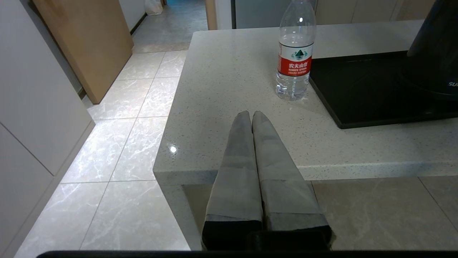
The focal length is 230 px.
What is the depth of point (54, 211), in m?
1.350
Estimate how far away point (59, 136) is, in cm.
152.8
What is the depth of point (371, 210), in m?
1.152
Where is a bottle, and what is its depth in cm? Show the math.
Position in the image: (298, 24)
Endpoints: (279, 48), (312, 51)
Apparent size = sqrt((312 - 279)**2 + (51 - 48)**2) = 33 px
Real size ~ 6.1 cm
Distance from the camera = focal length * real size / apparent size = 230 * 6.1 / 33 = 42.5 cm
